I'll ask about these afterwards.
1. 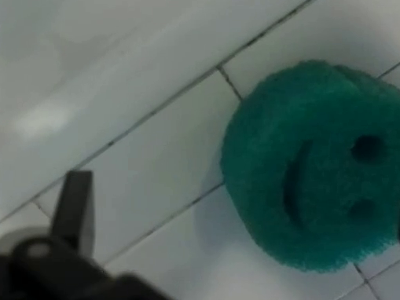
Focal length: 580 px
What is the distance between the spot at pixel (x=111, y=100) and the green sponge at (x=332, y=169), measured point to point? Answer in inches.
4.1
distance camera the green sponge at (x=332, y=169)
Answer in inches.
10.3
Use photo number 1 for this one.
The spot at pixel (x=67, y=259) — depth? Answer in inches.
4.4
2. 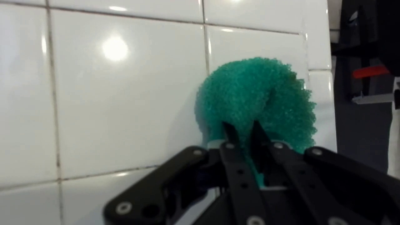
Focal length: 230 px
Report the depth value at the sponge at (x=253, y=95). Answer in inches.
6.4
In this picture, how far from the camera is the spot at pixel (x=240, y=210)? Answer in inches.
2.9
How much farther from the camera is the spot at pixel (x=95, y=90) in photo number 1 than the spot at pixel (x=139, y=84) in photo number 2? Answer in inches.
3.6
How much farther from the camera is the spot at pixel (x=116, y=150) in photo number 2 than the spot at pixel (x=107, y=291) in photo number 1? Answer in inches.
2.9
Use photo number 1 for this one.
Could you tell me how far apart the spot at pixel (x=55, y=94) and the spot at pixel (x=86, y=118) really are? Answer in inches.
0.7
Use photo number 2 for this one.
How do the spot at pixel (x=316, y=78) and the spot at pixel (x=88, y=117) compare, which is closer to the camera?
spot at pixel (x=88, y=117)
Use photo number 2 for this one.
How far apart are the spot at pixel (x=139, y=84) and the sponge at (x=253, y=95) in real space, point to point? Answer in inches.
3.4
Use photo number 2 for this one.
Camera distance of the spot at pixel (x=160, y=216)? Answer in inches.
3.3
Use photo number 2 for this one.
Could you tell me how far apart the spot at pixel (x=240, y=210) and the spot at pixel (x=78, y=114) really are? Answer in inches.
5.3
